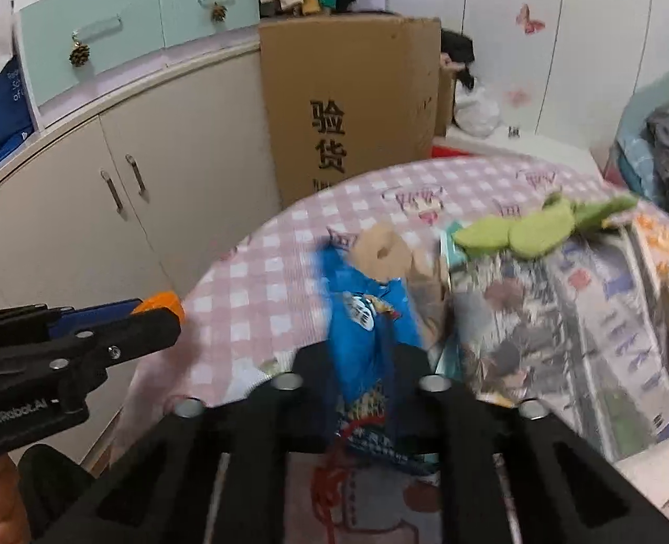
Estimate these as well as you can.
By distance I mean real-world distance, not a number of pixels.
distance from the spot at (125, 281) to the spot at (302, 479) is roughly 750 millimetres
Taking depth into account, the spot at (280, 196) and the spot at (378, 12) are 828 millimetres apart.
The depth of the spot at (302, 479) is 119 millimetres.
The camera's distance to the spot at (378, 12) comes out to 948 millimetres.
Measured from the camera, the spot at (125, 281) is 676 millimetres away.
